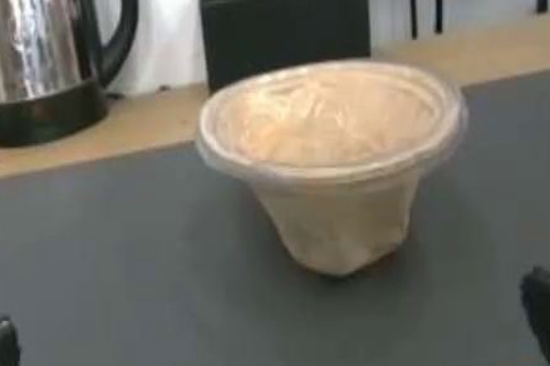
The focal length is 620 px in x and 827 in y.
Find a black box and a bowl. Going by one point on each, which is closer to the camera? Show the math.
Black box: pixel (310, 16), depth: about 72.0 cm
Bowl: pixel (335, 142), depth: about 44.0 cm
Compare the depths: 44.0 < 72.0
Closer: bowl
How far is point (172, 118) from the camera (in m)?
0.714
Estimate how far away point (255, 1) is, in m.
0.707
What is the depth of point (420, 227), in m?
0.385
